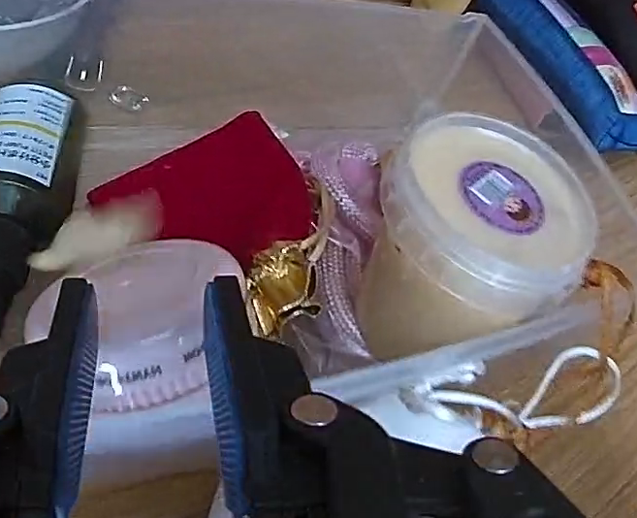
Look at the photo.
Q: Measure how far the cream tub near <487, 238> and the spot at <367, 40> are from each other. (Unit: centimeters) Leave out the unit.
A: 14.1
Q: How far does the dark green bottle lie from the point of view of this shot (centimeters)? Leave out the unit.
A: 16.3
Q: What's the camera's distance to the red pouch near <206, 179> (centimeters)? Leave out the unit.
A: 22.0
Q: Please report the distance between the lens and the spot at <571, 67>. (Unit: centimeters) Leave out the unit.
A: 35.6
